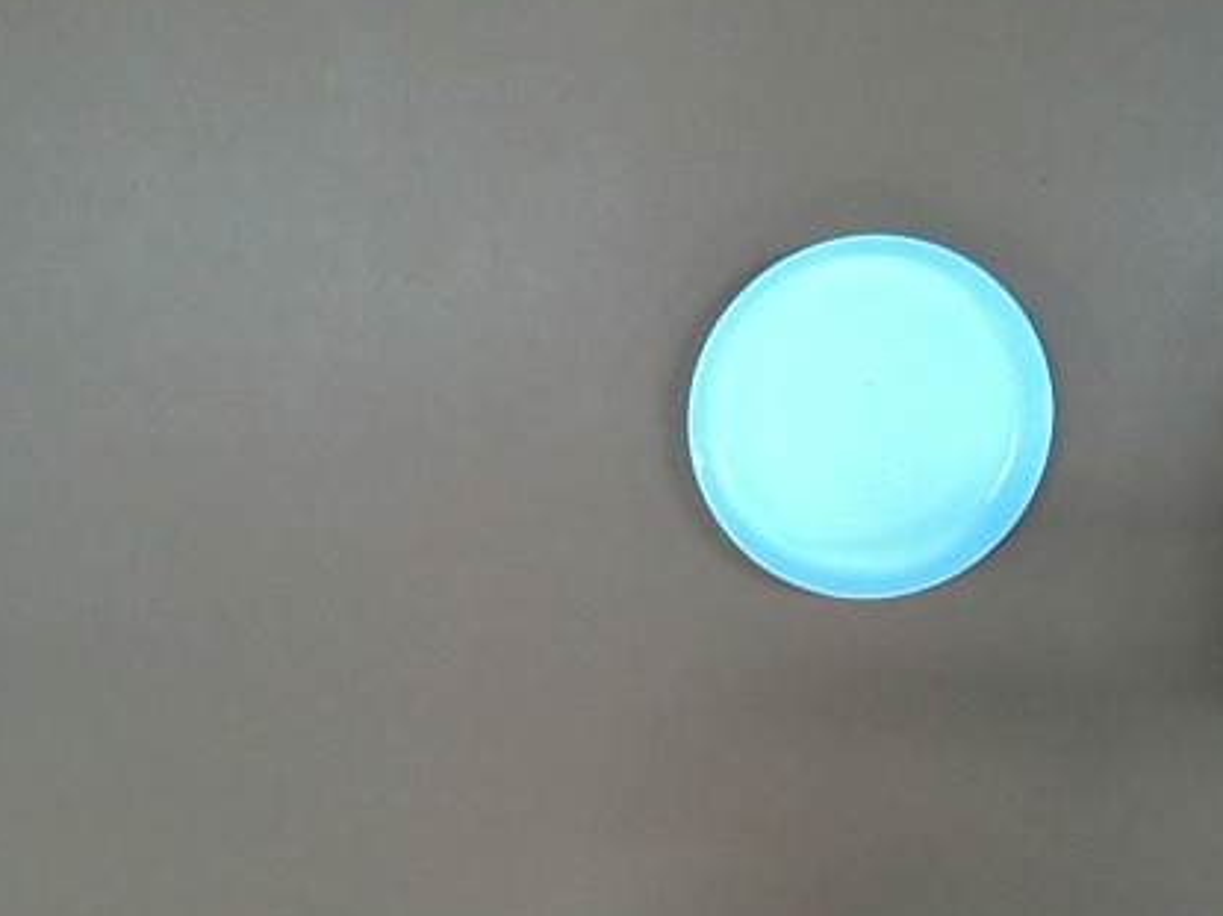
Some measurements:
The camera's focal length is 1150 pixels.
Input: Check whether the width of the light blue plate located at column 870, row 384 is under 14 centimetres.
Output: Nope.
